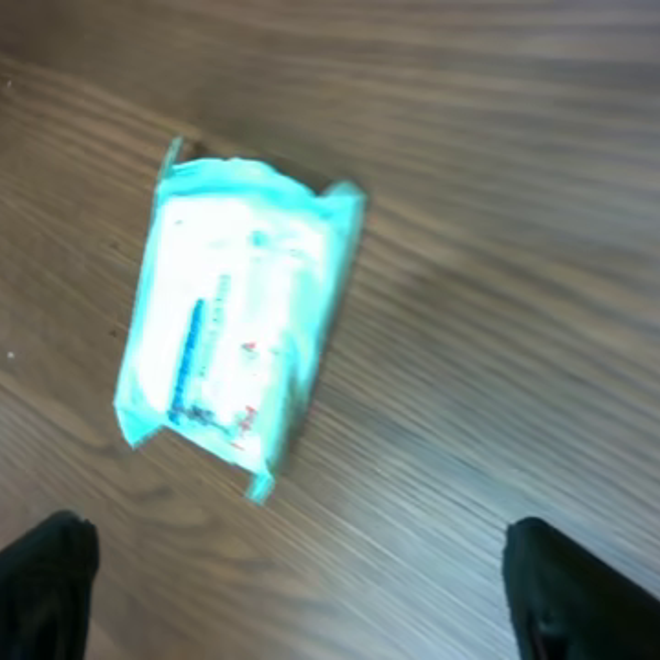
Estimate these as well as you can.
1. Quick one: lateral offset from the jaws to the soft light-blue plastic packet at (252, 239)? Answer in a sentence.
I need to move sideways to line up with the soft light-blue plastic packet at (252, 239), and the move is 2.2 cm left.
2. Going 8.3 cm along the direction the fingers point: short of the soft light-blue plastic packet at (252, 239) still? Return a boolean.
True
